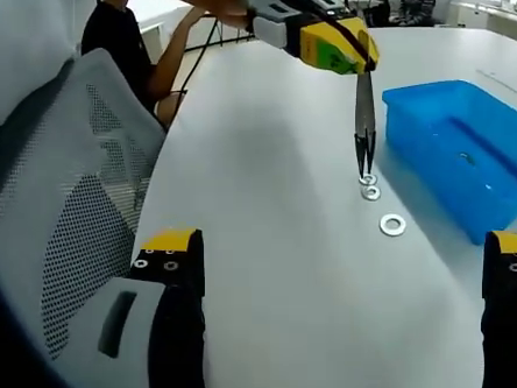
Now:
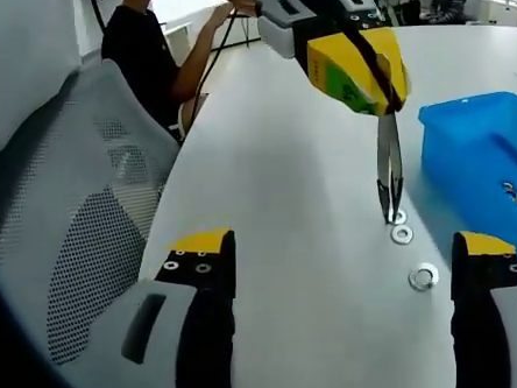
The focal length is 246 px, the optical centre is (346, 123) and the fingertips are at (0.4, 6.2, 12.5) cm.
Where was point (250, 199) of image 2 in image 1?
[235, 177]
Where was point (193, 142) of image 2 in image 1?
[177, 133]
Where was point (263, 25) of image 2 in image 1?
[259, 22]
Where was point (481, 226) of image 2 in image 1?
[444, 187]
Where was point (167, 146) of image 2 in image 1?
[154, 132]
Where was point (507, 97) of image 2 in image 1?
[461, 84]
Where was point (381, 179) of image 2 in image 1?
[358, 133]
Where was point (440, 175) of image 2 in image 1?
[404, 146]
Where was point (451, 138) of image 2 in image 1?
[412, 116]
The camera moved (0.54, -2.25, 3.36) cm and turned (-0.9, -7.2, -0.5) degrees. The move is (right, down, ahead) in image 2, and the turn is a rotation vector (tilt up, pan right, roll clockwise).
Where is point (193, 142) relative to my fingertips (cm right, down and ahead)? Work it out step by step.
In image 1: (177, 133)
Lens distortion: too large to triangulate
Depth ≈ 27.1 cm
Right of the camera ≈ -19.5 cm
Down from the camera ≈ 2.4 cm
Offset = (right, down, depth) - fingertips = (-19.5, 2.4, 27.1) - (0.4, 6.2, 12.5) = (-19.9, -3.8, 14.6) cm
Would the fingertips close on that exact spot? no
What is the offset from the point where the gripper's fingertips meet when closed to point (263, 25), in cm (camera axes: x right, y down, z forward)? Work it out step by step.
In image 1: (259, 22)
Lens distortion: too large to triangulate
Depth ≈ 13.6 cm
Right of the camera ≈ -5.0 cm
Down from the camera ≈ -6.0 cm
Offset = (right, down, depth) - fingertips = (-5.0, -6.0, 13.6) - (0.4, 6.2, 12.5) = (-5.4, -12.2, 1.1) cm
Would the fingertips close on that exact spot? no
